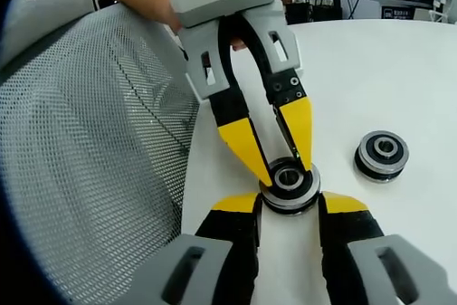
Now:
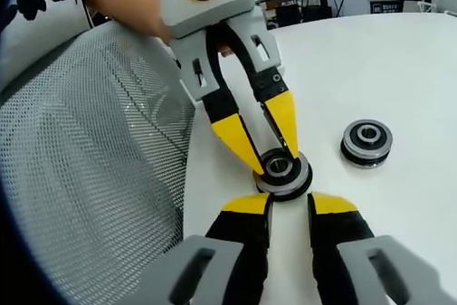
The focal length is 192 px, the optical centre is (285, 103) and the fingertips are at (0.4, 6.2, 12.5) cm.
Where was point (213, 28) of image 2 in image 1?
[226, 19]
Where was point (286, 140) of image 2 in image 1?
[299, 151]
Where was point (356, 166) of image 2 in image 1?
[369, 180]
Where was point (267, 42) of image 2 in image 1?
[286, 40]
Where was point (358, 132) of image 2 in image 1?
[375, 144]
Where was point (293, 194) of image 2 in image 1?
[302, 207]
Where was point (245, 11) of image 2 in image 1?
[264, 4]
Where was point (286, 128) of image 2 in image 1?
[300, 137]
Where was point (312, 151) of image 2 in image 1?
[324, 161]
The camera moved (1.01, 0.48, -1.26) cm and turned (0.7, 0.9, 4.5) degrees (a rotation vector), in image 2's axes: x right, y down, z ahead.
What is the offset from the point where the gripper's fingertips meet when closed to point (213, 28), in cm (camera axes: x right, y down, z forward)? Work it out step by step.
Same point in image 1: (226, 19)
Lens distortion: too large to triangulate
Depth ≈ 14.4 cm
Right of the camera ≈ -6.1 cm
Down from the camera ≈ -6.3 cm
From the fingertips = (right, down, depth) − fingertips = (-6.1, -6.3, 14.4) − (0.4, 6.2, 12.5) = (-6.5, -12.5, 1.9) cm
Between the fingers? no
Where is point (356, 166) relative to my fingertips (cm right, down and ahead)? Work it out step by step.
Same point in image 1: (369, 180)
Lens distortion: too large to triangulate
Depth ≈ 14.2 cm
Right of the camera ≈ 5.7 cm
Down from the camera ≈ 5.1 cm
From the fingertips = (right, down, depth) − fingertips = (5.7, 5.1, 14.2) − (0.4, 6.2, 12.5) = (5.3, -1.1, 1.7) cm
Between the fingers? no
